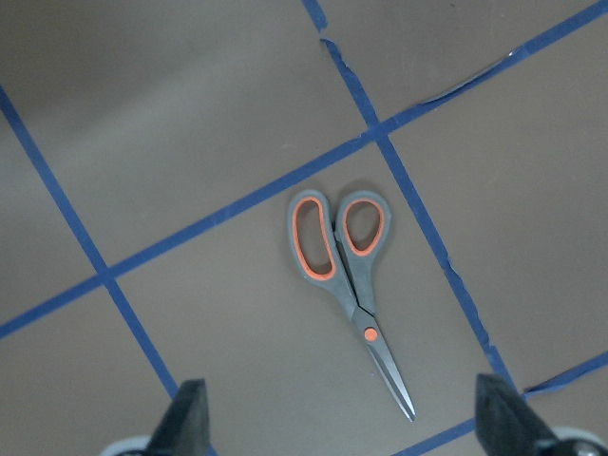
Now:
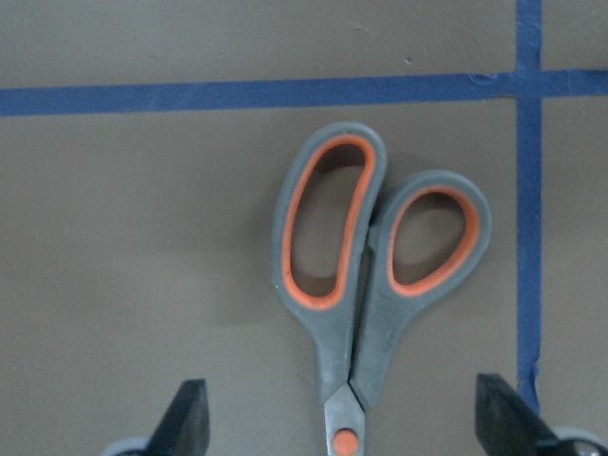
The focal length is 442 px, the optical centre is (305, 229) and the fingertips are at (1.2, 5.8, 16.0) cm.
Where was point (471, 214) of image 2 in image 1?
[377, 205]
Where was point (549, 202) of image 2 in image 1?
[415, 179]
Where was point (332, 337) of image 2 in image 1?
[340, 288]
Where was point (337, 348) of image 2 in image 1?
[345, 292]
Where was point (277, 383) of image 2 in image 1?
[327, 320]
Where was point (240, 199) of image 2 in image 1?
[271, 246]
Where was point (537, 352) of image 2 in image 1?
[445, 252]
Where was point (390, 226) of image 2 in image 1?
[342, 228]
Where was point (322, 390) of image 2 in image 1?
[348, 314]
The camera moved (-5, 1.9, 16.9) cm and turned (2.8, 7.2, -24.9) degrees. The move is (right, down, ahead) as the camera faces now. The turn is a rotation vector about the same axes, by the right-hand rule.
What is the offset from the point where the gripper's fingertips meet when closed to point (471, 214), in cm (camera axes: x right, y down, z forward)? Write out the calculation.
Same point in image 1: (377, 205)
Lens distortion: small
Without the rotation = (377, 205) rotated by (-2.8, -7.2, 24.9) degrees = (321, 246)
Parallax in x = 321 - 471 = -150 px
Pixels from centre = 321 - 305 = 16 px
Depth = (focal length × move right - pixels from centre × move ahead) / parallax = (442 × (-5) - 16 × 16.9) / (-150) = (-2210 - 270.4) / (-150) = -2480.4 / (-150) = 16.5 cm
Right of the camera = (x - centre x) × depth / focal length = (471 - 305) × 16.5 / 442 = 6.2 cm
Down from the camera = (y - centre y) × depth / focal length = (214 - 229) × 16.5 / 442 = -0.6 cm
Offset = (right, down, depth) - fingertips = (6.2, -0.6, 16.5) - (1.2, 5.8, 16.0) = (5.0, -6.4, 0.5) cm
Between the fingers? no
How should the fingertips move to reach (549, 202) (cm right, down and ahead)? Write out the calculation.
Same point in image 1: (415, 179)
Lens distortion: small
Without the rotation = (415, 179) rotated by (-2.8, -7.2, 24.9) degrees = (365, 239)
Parallax in x = 365 - 549 = -184 px
Pixels from centre = 365 - 305 = 60 px
Depth = (focal length × move right - pixels from centre × move ahead) / parallax = (442 × (-5) - 60 × 16.9) / (-184) = (-2210 - 1014) / (-184) = -3224 / (-184) = 17.5 cm
Right of the camera = (x - centre x) × depth / focal length = (549 - 305) × 17.5 / 442 = 9.7 cm
Down from the camera = (y - centre y) × depth / focal length = (202 - 229) × 17.5 / 442 = -1.1 cm
Offset = (right, down, depth) - fingertips = (9.7, -1.1, 17.5) - (1.2, 5.8, 16.0) = (8.5, -6.9, 1.5) cm
Between the fingers? no
